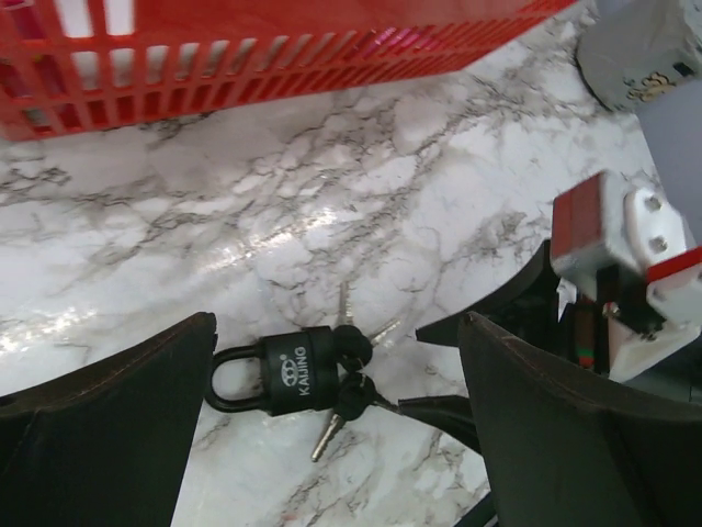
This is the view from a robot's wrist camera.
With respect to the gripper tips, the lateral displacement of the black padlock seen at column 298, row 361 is 3.0 cm left.
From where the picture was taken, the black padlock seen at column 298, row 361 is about 28.3 cm away.
